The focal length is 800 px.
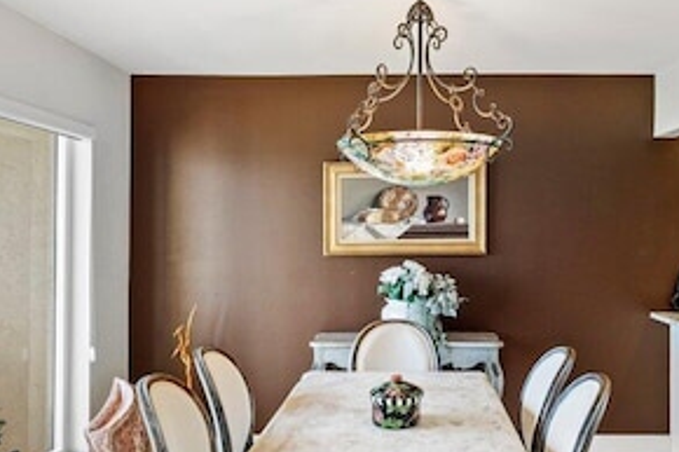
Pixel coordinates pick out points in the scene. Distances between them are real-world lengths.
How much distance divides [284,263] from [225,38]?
150 cm

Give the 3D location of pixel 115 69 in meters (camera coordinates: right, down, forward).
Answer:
(-1.35, -0.95, 4.94)

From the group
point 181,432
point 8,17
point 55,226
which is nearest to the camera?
point 181,432

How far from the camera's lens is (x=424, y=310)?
14.8ft

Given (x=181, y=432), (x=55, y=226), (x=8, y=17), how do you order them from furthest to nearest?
(x=55, y=226)
(x=8, y=17)
(x=181, y=432)

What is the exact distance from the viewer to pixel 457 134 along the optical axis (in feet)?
8.50

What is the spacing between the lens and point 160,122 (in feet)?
16.9

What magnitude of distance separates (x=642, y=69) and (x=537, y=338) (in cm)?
176

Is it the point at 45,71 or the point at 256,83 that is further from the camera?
the point at 256,83

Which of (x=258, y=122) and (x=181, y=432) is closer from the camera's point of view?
(x=181, y=432)

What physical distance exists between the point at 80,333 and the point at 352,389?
6.25ft

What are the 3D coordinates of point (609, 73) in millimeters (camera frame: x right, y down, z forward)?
(1678, -940, 4886)

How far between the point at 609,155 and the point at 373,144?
2.76 m

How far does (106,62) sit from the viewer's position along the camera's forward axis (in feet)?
15.7

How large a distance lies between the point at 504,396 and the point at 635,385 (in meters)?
0.82

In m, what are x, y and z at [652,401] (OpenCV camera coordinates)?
(1.96, 1.10, 4.88)

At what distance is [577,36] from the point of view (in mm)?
4003

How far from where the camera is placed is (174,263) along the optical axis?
5083 mm

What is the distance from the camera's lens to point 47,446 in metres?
4.42

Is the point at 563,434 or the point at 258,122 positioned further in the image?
the point at 258,122

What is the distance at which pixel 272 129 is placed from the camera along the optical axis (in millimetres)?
5062

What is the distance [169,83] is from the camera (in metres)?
5.15

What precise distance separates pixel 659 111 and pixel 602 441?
2083 millimetres
